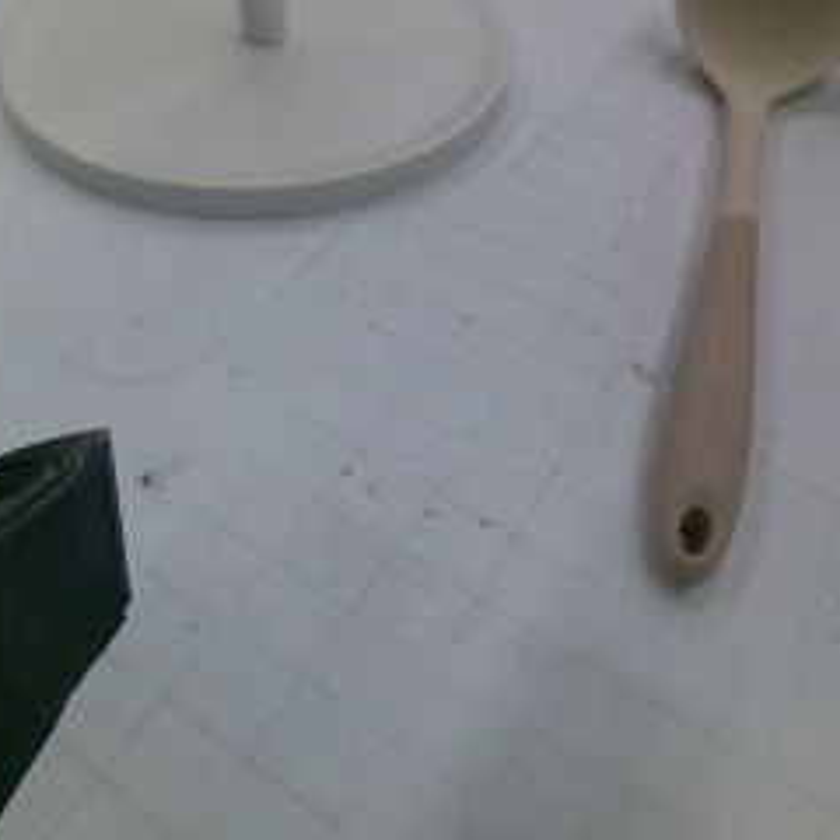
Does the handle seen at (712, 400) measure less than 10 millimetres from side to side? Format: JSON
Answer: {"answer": false}
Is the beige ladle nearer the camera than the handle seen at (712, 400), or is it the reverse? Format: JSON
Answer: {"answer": "handle"}
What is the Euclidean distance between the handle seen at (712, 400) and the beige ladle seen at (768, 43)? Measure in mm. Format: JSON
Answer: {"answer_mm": 205}
